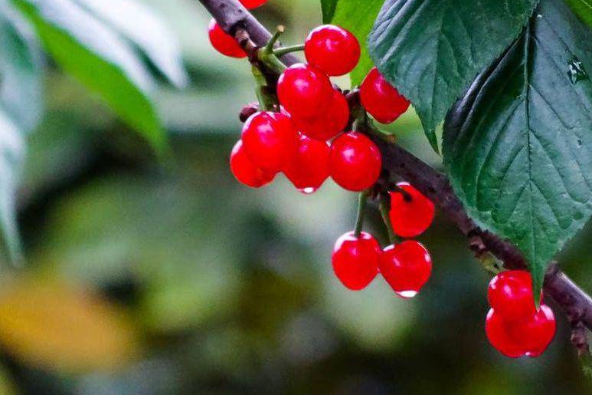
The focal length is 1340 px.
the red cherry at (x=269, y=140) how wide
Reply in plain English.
Approximately 14 millimetres.

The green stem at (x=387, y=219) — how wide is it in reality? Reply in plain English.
That'd be about 2 millimetres.

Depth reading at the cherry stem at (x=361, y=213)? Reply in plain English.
Roughly 373 millimetres.

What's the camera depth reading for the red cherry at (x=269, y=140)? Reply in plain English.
The red cherry at (x=269, y=140) sits about 347 millimetres away.

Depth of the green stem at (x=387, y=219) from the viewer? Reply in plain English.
It's about 374 millimetres away.

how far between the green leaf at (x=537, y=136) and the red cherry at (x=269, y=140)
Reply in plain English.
Approximately 69 millimetres.

